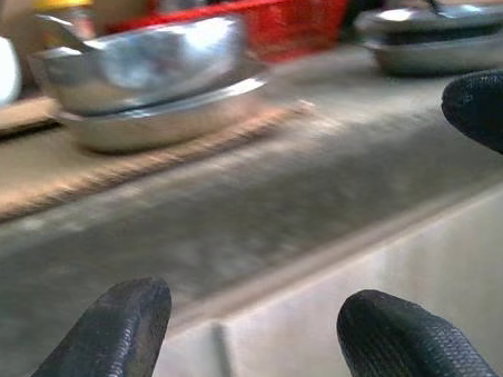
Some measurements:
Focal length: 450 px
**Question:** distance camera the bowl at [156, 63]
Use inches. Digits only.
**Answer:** 11.2

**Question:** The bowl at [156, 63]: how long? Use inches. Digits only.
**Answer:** 5.5

